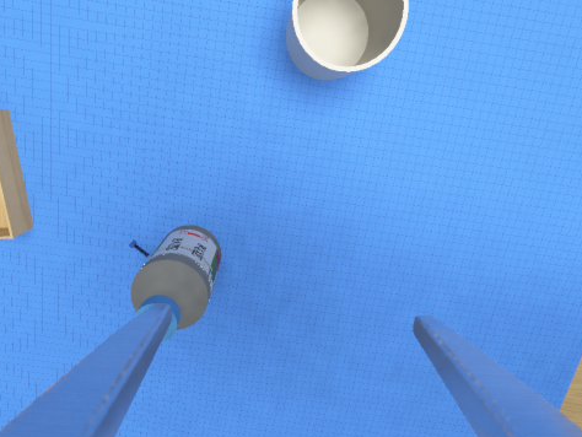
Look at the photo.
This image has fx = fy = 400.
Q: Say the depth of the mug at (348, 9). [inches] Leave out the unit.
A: 13.5
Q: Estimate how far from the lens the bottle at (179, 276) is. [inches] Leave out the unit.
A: 11.6
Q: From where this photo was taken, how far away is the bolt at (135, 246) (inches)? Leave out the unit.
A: 15.3
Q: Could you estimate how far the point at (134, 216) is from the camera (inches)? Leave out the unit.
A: 15.2
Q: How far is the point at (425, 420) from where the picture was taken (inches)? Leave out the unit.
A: 18.6
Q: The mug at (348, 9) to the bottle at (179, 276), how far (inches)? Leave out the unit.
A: 10.4
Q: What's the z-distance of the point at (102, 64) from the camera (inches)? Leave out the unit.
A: 13.6
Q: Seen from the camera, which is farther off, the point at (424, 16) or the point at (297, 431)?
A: point at (297, 431)
